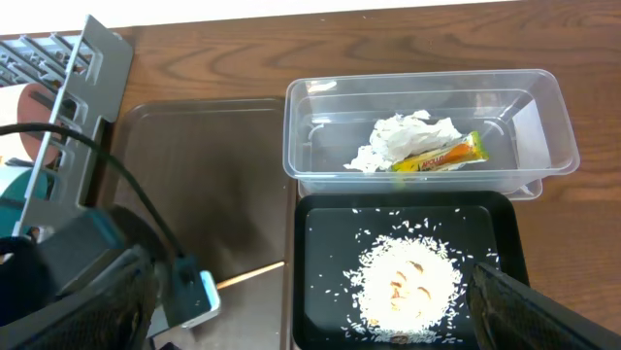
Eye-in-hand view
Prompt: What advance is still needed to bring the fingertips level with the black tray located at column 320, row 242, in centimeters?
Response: 27.7 centimeters or so.

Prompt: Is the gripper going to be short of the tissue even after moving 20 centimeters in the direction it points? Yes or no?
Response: Yes

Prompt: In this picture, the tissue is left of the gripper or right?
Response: Pretty sure it's right.

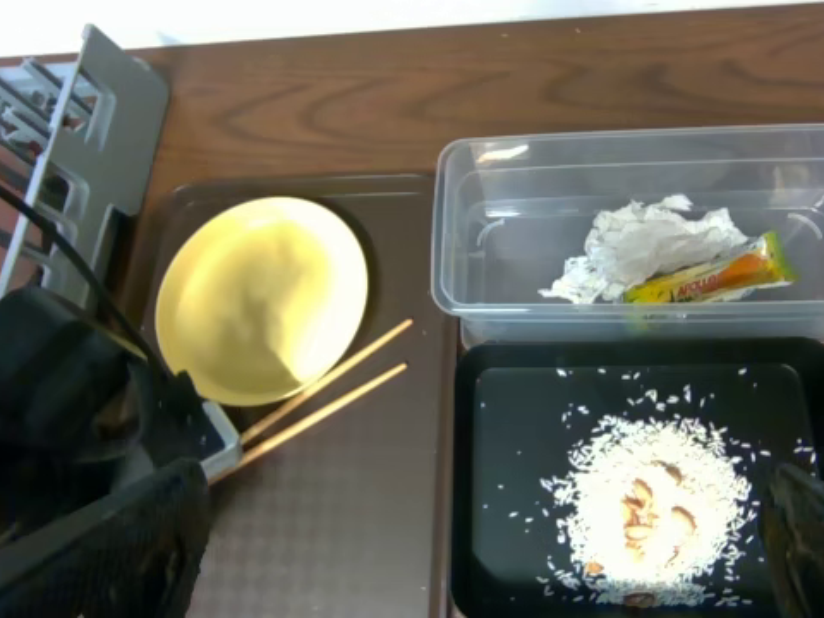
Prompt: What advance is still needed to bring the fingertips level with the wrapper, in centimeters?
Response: 32.9 centimeters or so.

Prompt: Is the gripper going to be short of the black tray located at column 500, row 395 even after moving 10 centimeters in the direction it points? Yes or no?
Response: Yes

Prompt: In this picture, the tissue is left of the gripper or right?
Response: Pretty sure it's right.

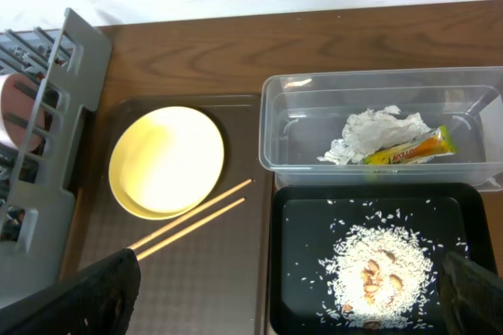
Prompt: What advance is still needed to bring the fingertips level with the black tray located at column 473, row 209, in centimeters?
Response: 26.1 centimeters or so.

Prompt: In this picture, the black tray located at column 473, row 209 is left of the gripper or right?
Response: Pretty sure it's right.

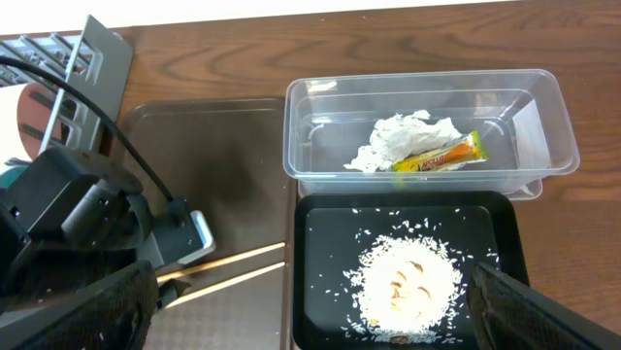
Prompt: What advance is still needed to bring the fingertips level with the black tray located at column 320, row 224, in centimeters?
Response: 29.5 centimeters or so.

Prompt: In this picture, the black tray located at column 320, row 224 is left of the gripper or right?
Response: Pretty sure it's right.

